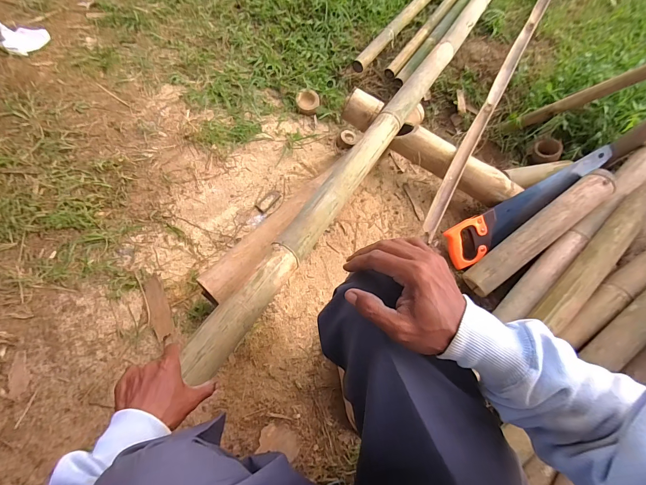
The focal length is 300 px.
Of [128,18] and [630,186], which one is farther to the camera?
[128,18]

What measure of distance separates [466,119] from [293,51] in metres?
0.626

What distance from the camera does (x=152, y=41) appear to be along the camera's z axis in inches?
37.39

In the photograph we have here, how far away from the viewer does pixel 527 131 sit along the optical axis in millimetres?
968

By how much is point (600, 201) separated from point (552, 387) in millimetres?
708

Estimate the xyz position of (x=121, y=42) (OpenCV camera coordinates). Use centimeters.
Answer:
(-60.4, -59.9, 90.9)

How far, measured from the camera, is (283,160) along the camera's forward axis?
2.790 ft

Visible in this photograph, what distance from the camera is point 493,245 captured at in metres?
0.806

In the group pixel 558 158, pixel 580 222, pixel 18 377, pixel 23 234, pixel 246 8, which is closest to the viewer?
pixel 18 377

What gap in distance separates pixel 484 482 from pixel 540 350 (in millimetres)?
152

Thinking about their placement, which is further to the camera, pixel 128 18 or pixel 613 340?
pixel 128 18

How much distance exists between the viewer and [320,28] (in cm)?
106.6

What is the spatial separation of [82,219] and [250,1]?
0.918 metres

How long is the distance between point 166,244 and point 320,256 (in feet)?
1.213

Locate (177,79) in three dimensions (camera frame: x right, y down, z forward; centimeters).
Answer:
(-43.8, -49.1, 91.1)

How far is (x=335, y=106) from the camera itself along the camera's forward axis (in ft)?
3.198

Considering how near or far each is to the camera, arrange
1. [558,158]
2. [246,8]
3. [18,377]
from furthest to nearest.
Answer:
[246,8] > [558,158] > [18,377]

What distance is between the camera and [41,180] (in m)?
0.703

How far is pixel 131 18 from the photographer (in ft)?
3.113

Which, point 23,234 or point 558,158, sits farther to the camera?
point 558,158

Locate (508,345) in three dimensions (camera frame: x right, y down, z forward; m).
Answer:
(0.170, 0.095, 0.279)

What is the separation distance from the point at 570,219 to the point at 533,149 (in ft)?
1.124

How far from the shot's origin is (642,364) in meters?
0.611
